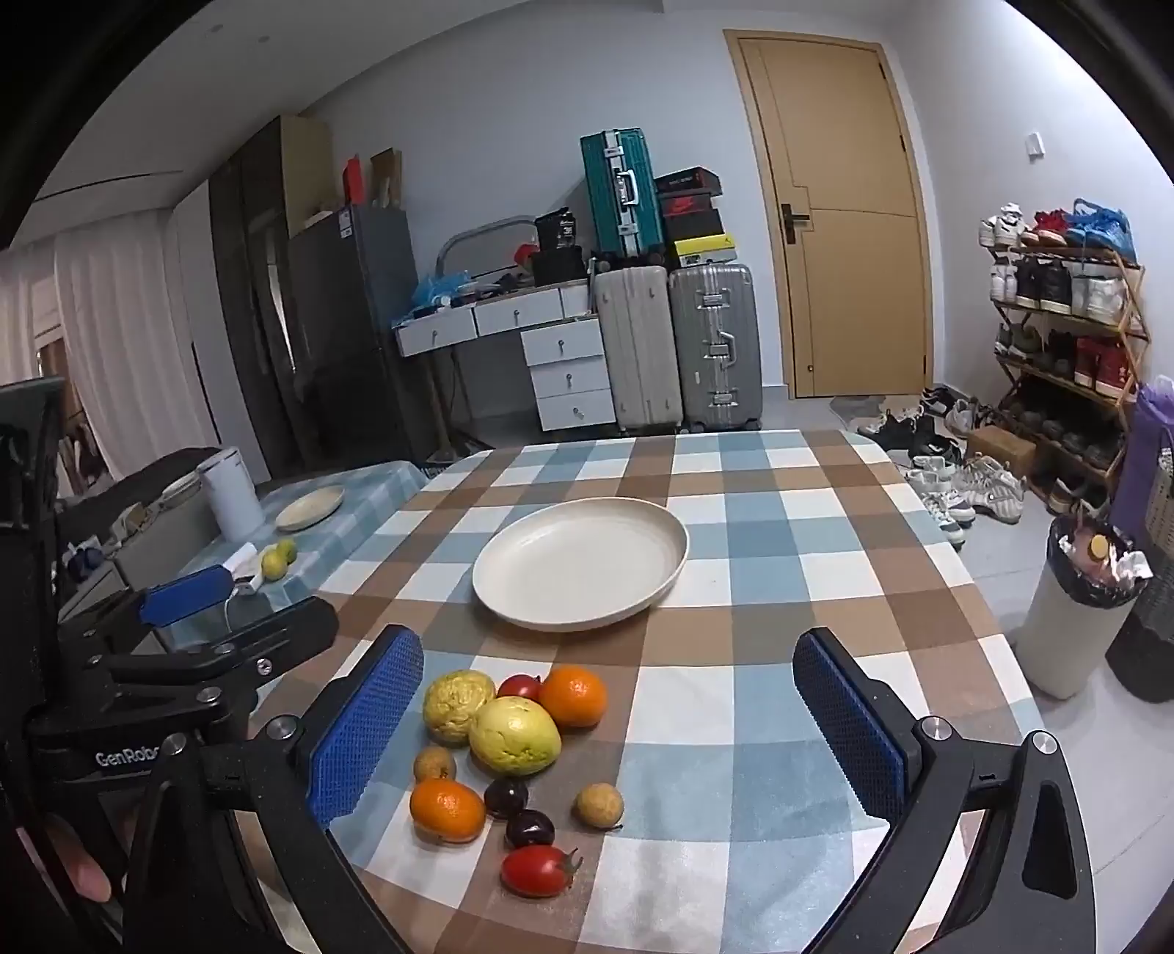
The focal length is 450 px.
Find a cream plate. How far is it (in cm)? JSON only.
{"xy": [577, 564], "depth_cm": 43.2}
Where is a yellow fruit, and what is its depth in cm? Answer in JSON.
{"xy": [515, 737], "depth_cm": 21.8}
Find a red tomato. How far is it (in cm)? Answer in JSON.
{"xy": [536, 869], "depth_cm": 16.2}
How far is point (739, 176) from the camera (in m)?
1.78
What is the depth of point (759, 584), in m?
0.36
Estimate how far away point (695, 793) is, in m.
0.21
